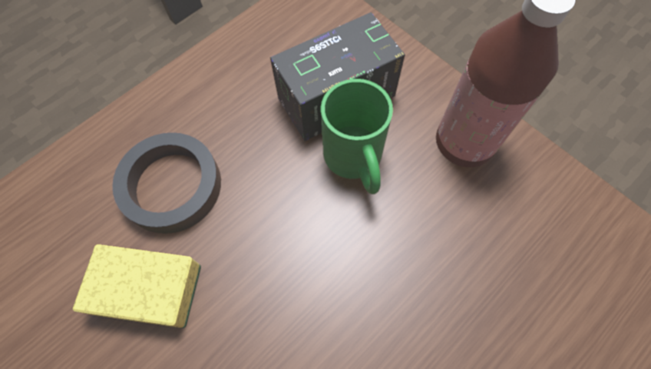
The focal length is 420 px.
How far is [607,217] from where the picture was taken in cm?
43.6

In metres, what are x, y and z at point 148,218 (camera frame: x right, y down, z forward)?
(-0.174, 0.034, 0.417)

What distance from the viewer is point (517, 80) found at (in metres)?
0.327

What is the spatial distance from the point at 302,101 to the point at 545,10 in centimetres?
21.4

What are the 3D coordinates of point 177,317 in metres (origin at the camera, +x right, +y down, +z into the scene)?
(-0.130, 0.117, 0.374)

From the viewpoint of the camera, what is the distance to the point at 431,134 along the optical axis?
0.477 m

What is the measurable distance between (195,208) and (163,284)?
0.256 feet

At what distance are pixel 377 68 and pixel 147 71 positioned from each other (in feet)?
4.901

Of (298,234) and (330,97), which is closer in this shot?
(330,97)

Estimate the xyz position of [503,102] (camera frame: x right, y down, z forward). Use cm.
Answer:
(14.7, -6.7, 34.9)

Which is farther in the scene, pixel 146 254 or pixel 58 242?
pixel 58 242

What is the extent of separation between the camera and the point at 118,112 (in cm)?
49.3

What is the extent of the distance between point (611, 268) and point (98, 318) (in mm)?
499

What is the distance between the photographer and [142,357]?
0.389 metres

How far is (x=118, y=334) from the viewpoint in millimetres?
398

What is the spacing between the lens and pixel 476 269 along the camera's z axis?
0.417 m

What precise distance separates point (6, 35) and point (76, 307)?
1.903 m

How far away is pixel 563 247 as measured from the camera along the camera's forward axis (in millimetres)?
425

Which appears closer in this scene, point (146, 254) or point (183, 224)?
point (146, 254)

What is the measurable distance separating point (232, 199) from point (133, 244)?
0.356 feet

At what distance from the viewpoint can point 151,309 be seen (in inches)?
14.66
